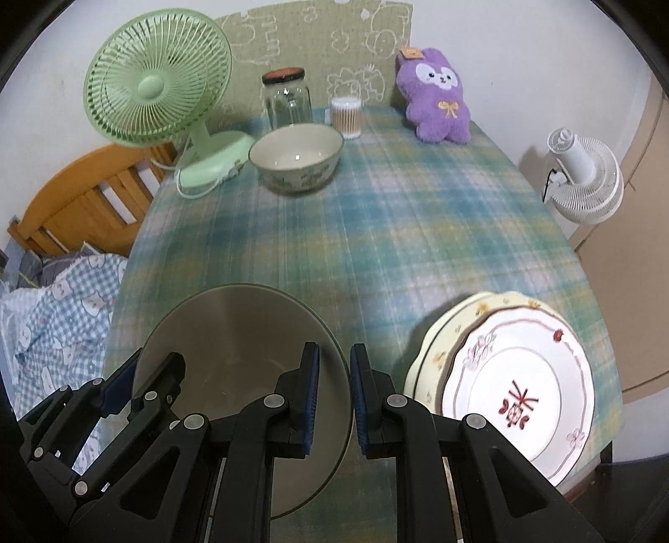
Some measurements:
Input: Looking from the camera, how much further away is the spot at pixel [119, 278] than the plaid tablecloth at [397, 234], in metres? Leave out the unit.
Output: 0.29
Input: Which is nearer to the camera, would you say: the spot at pixel [395, 336] or the spot at pixel [468, 345]?
Output: spot at pixel [468, 345]
Input: If I'm looking through this camera, how far away is the spot at pixel [287, 218], in metres? Leave out the unit.
Output: 0.32
Input: Does the spot at pixel [256, 317] sit beyond the 0.07 m mark from the camera?
Output: yes
